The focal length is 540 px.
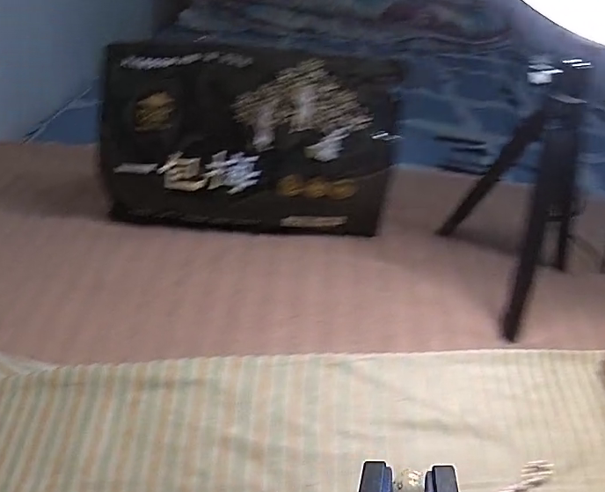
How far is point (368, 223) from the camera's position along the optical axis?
44.9 cm

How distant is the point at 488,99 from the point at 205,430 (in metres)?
0.774

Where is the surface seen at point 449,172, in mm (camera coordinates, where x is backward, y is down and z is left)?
(-574, -82, -157)

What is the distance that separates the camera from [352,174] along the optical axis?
419 millimetres

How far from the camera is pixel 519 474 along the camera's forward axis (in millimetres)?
268

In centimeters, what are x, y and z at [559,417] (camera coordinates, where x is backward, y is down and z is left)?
(-30.2, 10.6, -16.1)

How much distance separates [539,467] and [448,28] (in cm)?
98.5

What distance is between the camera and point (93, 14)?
2.572 ft

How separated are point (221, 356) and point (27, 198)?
278mm

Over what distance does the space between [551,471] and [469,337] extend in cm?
11.8

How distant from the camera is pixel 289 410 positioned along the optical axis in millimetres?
299

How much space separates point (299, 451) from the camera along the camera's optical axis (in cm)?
27.7

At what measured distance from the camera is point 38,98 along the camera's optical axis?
0.669 m

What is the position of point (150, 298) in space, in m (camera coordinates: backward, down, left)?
(-0.373, 0.034, 0.108)

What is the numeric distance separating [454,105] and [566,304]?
0.490 m

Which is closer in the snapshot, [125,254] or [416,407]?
[416,407]

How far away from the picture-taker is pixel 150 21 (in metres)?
1.035

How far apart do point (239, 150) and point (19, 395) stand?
23.7cm

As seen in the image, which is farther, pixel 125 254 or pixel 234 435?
pixel 125 254

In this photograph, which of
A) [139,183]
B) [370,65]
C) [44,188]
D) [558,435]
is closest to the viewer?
[558,435]

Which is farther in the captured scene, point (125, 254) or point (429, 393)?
point (125, 254)

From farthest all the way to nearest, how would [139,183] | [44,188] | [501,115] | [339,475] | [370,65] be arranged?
[501,115]
[44,188]
[139,183]
[370,65]
[339,475]

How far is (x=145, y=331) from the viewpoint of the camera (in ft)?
1.138
